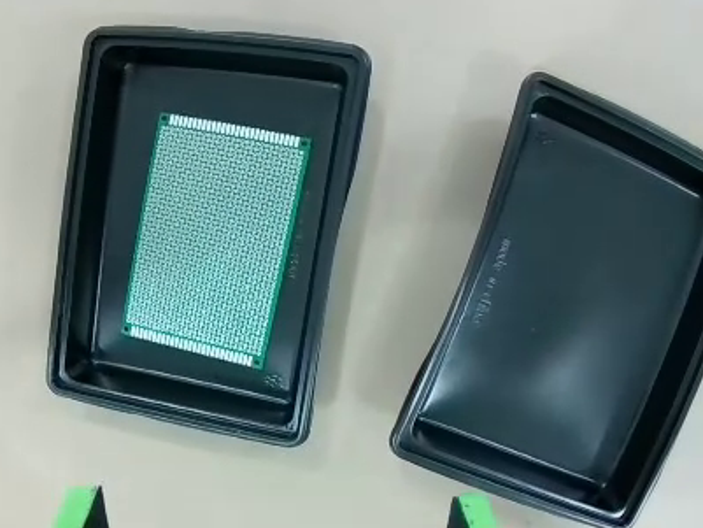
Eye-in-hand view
What depth does the camera see the tray at?

322 millimeters

How much length does the tray have?

189 millimeters

